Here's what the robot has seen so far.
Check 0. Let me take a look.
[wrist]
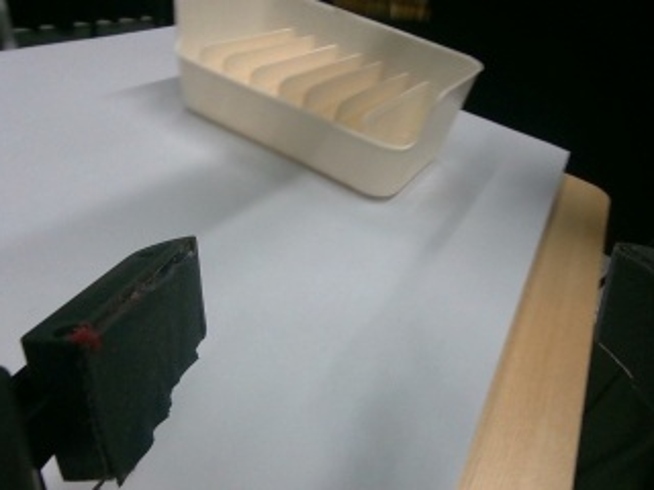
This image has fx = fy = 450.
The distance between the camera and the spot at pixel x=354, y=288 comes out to 26.7 cm.
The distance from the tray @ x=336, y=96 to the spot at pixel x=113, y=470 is 32.4 cm.
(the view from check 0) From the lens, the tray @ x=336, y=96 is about 35.1 cm away.
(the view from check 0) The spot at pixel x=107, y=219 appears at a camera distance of 27.7 cm.
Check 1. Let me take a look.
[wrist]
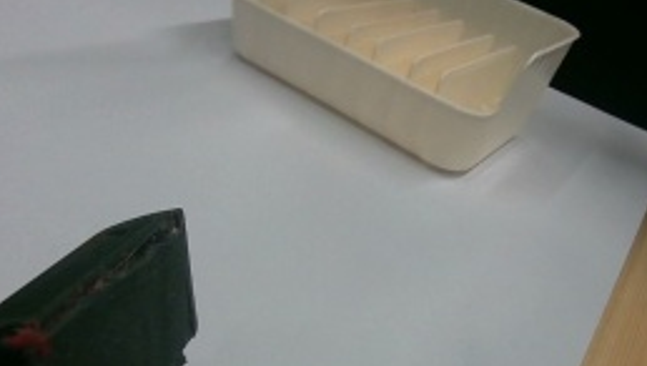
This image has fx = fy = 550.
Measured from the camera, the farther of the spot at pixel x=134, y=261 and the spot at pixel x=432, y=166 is the spot at pixel x=432, y=166.
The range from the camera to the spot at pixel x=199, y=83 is 38.9 cm.
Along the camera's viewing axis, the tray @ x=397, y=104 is 34.9 cm out.
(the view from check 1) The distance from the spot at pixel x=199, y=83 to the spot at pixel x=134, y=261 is 33.0 cm.
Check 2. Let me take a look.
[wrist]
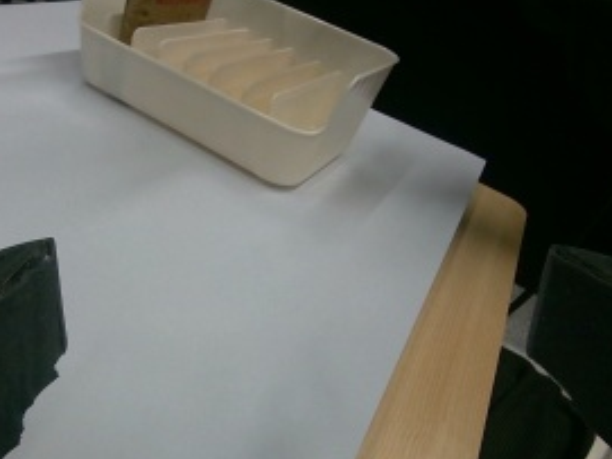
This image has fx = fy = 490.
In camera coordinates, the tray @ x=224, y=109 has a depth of 33.8 cm.
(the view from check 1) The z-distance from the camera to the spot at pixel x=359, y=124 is 38.2 cm.
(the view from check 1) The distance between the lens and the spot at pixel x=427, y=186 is 34.1 cm.
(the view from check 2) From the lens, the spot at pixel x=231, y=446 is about 18.8 cm away.
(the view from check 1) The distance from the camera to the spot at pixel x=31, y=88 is 34.2 cm.
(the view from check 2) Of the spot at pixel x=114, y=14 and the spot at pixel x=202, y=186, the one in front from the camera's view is the spot at pixel x=202, y=186.
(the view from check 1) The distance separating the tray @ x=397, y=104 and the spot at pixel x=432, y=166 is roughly 4.9 cm.
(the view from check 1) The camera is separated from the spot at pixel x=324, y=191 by 31.3 cm.
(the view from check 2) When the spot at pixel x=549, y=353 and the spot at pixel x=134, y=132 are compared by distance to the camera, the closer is the spot at pixel x=549, y=353.
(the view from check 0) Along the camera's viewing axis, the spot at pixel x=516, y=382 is 24.9 cm out.
